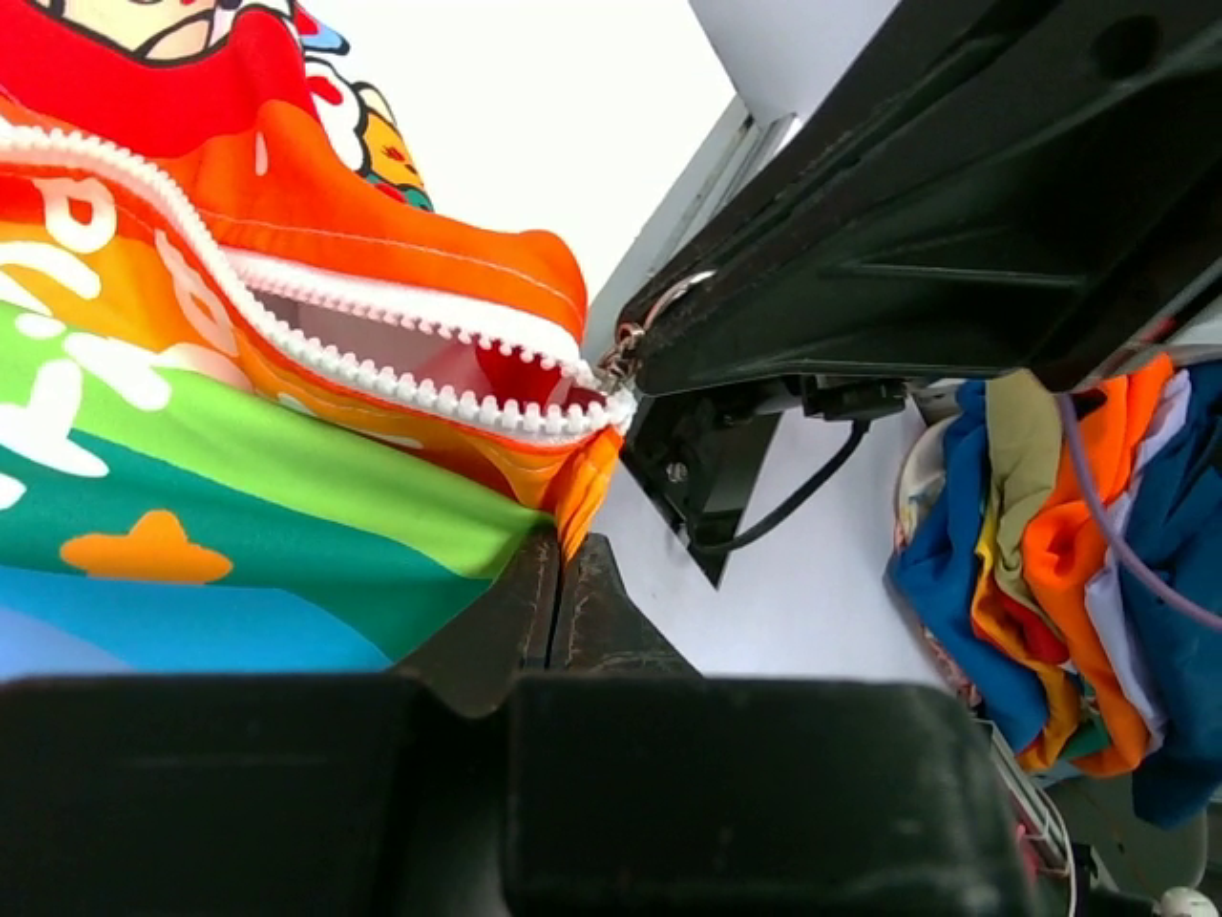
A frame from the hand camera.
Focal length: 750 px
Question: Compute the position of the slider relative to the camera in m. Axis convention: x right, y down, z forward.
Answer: (0.004, -0.020, 0.134)

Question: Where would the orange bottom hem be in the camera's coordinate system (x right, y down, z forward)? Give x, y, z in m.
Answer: (-0.002, 0.003, 0.131)

